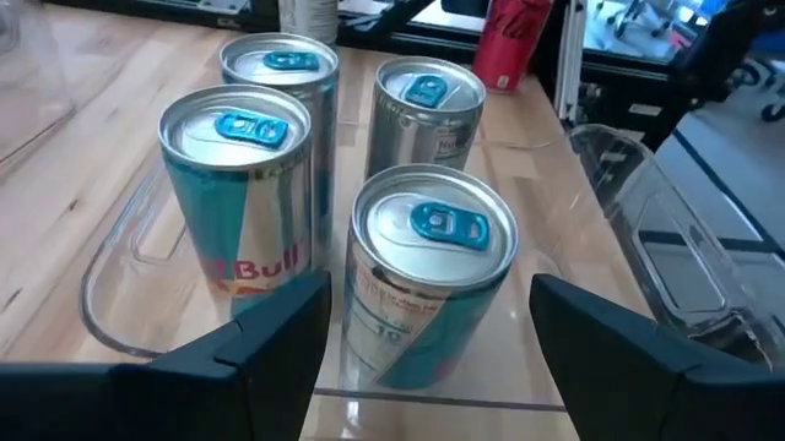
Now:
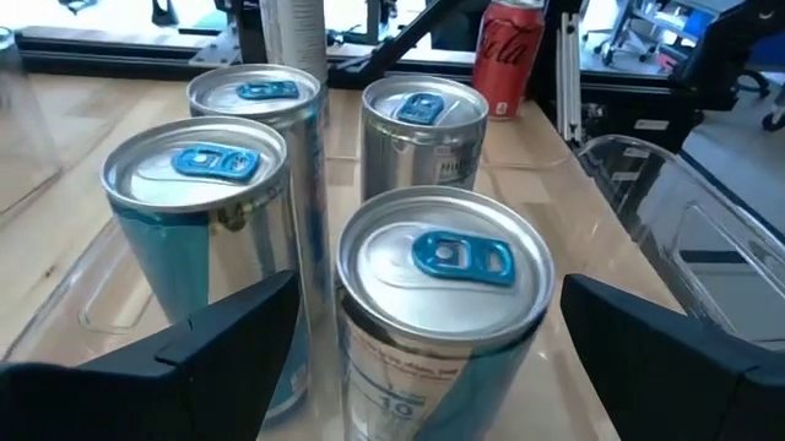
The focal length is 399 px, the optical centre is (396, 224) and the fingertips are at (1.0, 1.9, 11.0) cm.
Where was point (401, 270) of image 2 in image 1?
[401, 231]
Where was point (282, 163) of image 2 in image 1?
[307, 134]
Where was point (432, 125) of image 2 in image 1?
[434, 108]
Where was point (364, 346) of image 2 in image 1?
[368, 284]
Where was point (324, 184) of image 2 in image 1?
[334, 148]
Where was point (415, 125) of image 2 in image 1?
[420, 107]
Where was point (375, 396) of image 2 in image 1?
[372, 324]
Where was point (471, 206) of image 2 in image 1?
[461, 184]
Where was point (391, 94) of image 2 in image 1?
[402, 73]
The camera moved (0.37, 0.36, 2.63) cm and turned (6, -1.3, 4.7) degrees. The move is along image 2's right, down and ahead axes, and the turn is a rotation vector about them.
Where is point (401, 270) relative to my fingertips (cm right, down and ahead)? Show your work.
In image 1: (401, 231)
Lens distortion: small
With the camera's turn undone = (401, 231) rotated by (-6, 1.3, -4.7) degrees = (412, 272)
Disparity in x = 412 - 401 = 11 px
Pixels from centre = 412 - 396 = 16 px
Depth = (focal length * move right - pixels from centre * move ahead) / disparity = (399 * 0.37 - 16 * 2.63) / 11 = (147.63 - 42.08) / 11 = 105.55 / 11 = 9.6 cm
Right of the camera = (x - centre x) * depth / focal length = (401 - 396) * 9.6 / 399 = 0.1 cm
Down from the camera = (y - centre y) * depth / focal length = (270 - 224) * 9.6 / 399 = 1.1 cm
Offset = (right, down, depth) - fingertips = (0.1, 1.1, 9.6) - (1.0, 1.9, 11.0) = (-0.9, -0.8, -1.4) cm
Between the fingers? maybe
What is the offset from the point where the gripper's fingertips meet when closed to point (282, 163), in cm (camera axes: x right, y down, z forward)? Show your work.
In image 1: (307, 134)
Lens distortion: small
With the camera's turn undone = (307, 134) rotated by (-6, 1.3, -4.7) degrees = (313, 184)
Disparity in x = 313 - 282 = 31 px
Pixels from centre = 313 - 396 = -83 px
Depth = (focal length * move right - pixels from centre * move ahead) / disparity = (399 * 0.37 - (-83) * 2.63) / 31 = (147.63 - (-218.29)) / 31 = 365.92 / 31 = 11.8 cm
Right of the camera = (x - centre x) * depth / focal length = (282 - 396) * 11.8 / 399 = -3.4 cm
Down from the camera = (y - centre y) * depth / focal length = (163 - 224) * 11.8 / 399 = -1.8 cm
Offset = (right, down, depth) - fingertips = (-3.4, -1.8, 11.8) - (1.0, 1.9, 11.0) = (-4.4, -3.7, 0.8) cm
Between the fingers? no
